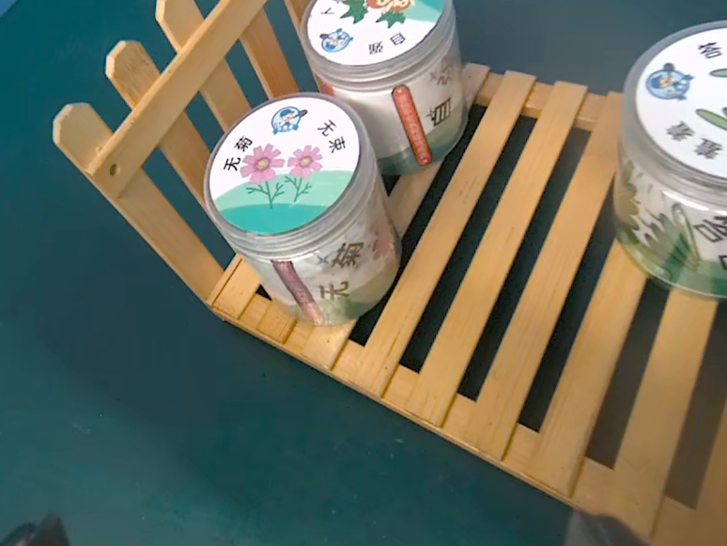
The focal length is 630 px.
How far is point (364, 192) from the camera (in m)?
0.295
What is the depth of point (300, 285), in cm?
31.5
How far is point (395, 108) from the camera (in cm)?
34.9
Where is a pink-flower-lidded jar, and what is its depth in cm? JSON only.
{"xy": [296, 196], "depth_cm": 29.4}
